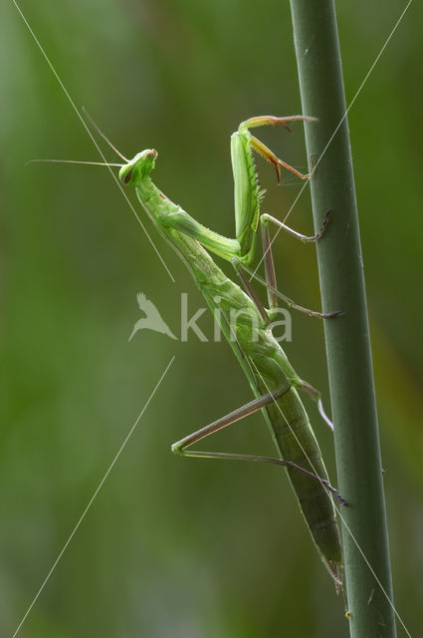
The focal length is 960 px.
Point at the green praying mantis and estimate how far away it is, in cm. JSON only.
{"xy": [252, 323], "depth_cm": 15.0}
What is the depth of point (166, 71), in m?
0.221
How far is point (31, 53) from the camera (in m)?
0.223
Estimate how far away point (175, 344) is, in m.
0.223
